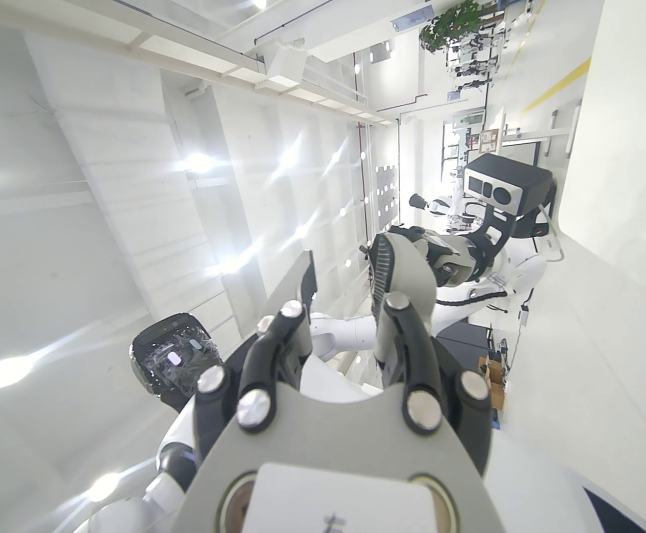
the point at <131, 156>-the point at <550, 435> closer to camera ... The point at <550, 435>.
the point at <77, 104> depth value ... 9.8 feet.
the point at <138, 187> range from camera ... 11.7 feet.
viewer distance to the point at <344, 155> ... 23.5 feet.
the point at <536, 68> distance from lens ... 9.9 feet.
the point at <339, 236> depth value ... 23.8 feet.
